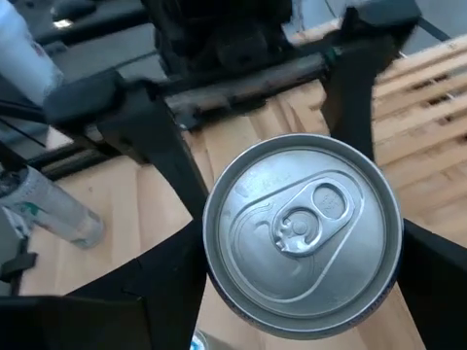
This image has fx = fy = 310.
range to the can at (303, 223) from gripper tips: 0.8 inches
